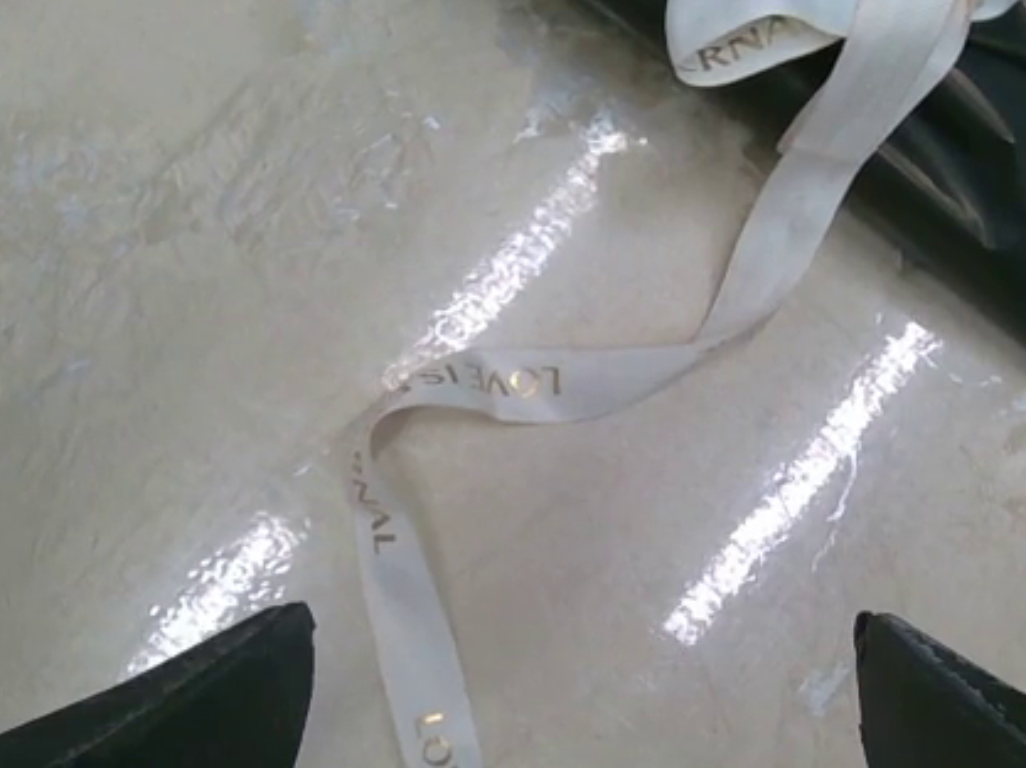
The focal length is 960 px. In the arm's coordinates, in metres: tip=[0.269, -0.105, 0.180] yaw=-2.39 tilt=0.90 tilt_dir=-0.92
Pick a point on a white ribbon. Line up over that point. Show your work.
White ribbon: pixel (756, 8)
Where the gripper would land: (536, 569)
Gap right in the image ~ 0.052 m
Gap up in the image ~ 0.151 m
Image right, in the arm's axes = (cos(yaw), sin(yaw)) = (cos(-2.39), sin(-2.39)) = (-0.731, -0.683)
Image up, in the arm's axes = (-sin(yaw), cos(yaw)) = (0.683, -0.731)
Move = gap right * image right + gap up * image up = 0.052 * (-0.731, -0.683) + 0.151 * (0.683, -0.731) = (0.065, -0.146) m
Goal = tip + move = (0.269, -0.105) + (0.065, -0.146) = (0.334, -0.251) m
Length of the move = sqrt(0.065**2 + (-0.146)**2) = 0.160 m
Lined up to begin with (within 0.02 m)? 0.160 >= 0.02, so no
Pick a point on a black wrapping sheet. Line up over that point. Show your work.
Black wrapping sheet: pixel (992, 185)
Where the gripper would land: (536, 569)
Gap right in the image ~ 0.134 m
Gap up in the image ~ 0.118 m
Image right, in the arm's axes = (cos(yaw), sin(yaw)) = (cos(-2.39), sin(-2.39)) = (-0.731, -0.683)
Image up, in the arm's axes = (-sin(yaw), cos(yaw)) = (0.683, -0.731)
Move = gap right * image right + gap up * image up = 0.134 * (-0.731, -0.683) + 0.118 * (0.683, -0.731) = (-0.017, -0.178) m
Goal = tip + move = (0.269, -0.105) + (-0.017, -0.178) = (0.252, -0.283) m
Length of the move = sqrt((-0.017)**2 + (-0.178)**2) = 0.179 m
Lined up to begin with (within 0.02 m)? 0.179 >= 0.02, so no
